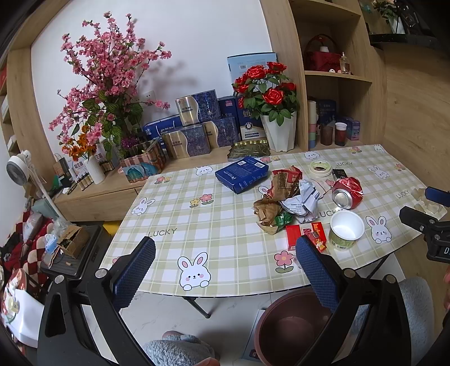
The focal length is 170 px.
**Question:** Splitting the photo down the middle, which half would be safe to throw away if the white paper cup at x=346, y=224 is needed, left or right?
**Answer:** left

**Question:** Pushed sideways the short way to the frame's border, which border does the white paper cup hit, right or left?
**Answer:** right

